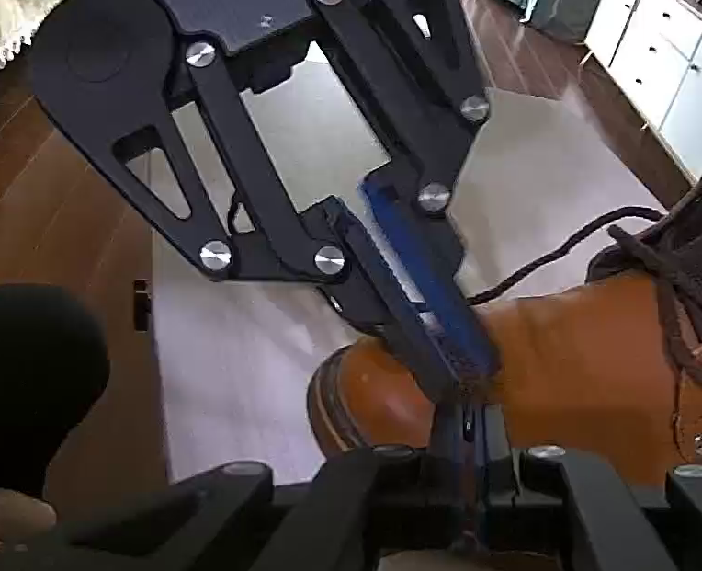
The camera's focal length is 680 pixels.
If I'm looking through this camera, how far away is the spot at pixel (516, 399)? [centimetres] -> I'd estimate 23.1cm.
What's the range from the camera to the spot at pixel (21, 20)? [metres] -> Estimated at 1.431m.
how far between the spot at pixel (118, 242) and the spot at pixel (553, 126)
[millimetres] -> Estimated: 1010mm.
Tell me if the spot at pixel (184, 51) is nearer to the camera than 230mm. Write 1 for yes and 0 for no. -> 1
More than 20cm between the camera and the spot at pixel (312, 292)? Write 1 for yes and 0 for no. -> 1
